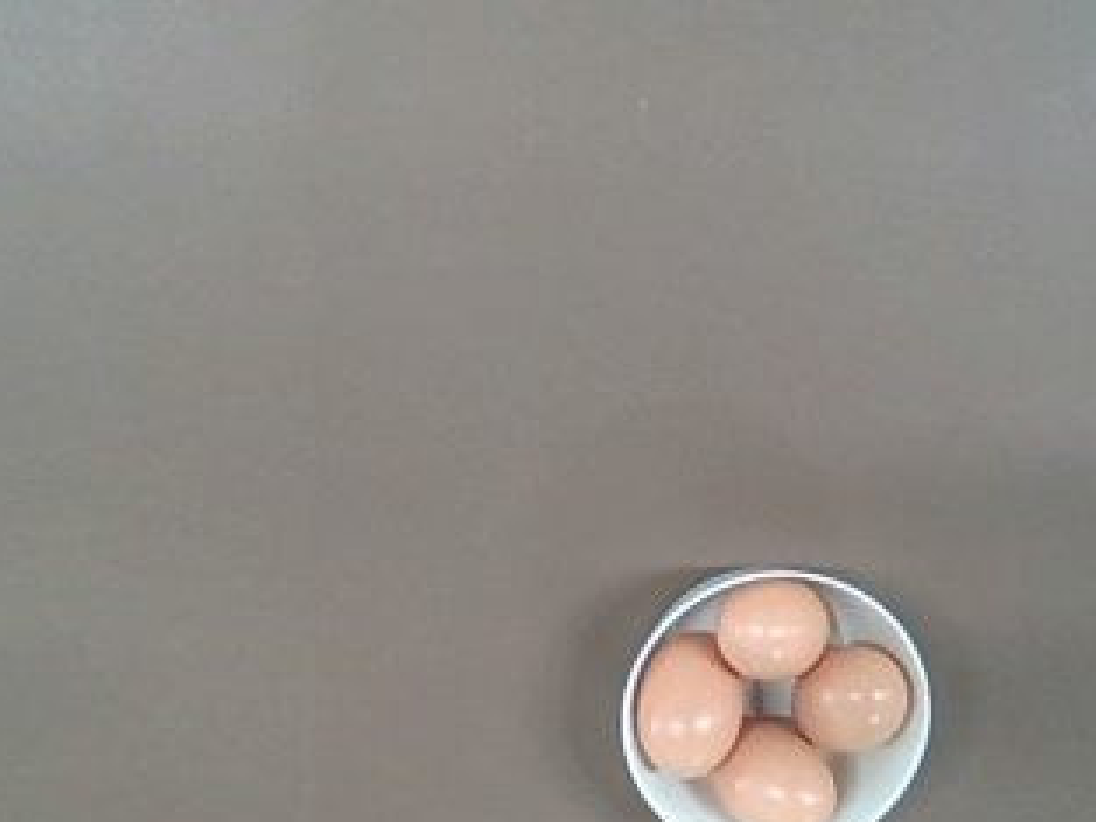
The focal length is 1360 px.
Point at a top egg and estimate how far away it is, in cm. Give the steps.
Location: (775, 624)
Opposite edges: (716, 629), (831, 629)
Size in the image = 831 - 716 = 115 px
Actual size ~ 4.3 cm
Depth = focal length * actual size / size in the image = 1360 * 4.3 / 115 = 50.9 cm
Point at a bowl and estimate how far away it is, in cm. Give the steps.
Location: (870, 778)
Opposite edges: (621, 715), (929, 715)
Size in the image = 929 - 621 = 308 px
Actual size ~ 12.0 cm
Depth = focal length * actual size / size in the image = 1360 * 12.0 / 308 = 53.0 cm
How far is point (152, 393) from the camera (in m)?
0.536
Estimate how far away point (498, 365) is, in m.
0.536
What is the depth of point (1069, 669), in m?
0.565
